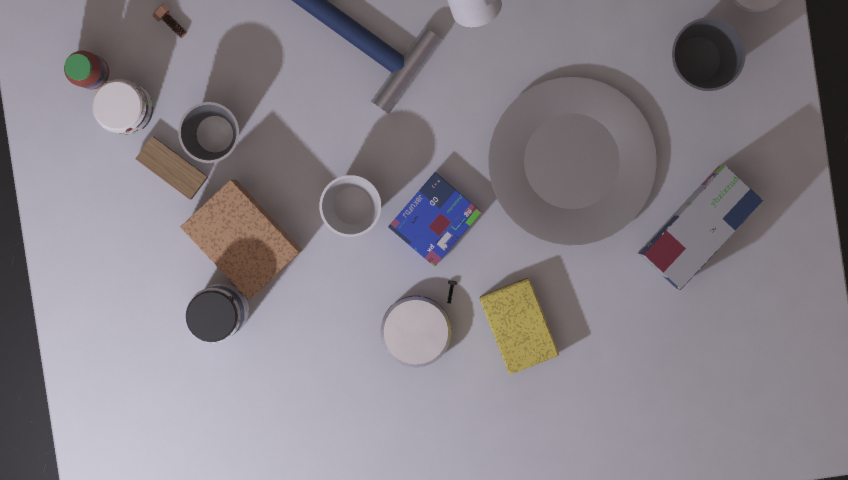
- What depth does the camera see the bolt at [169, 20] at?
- 2.78m
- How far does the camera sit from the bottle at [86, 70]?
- 2.68m
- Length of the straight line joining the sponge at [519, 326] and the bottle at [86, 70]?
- 0.59m
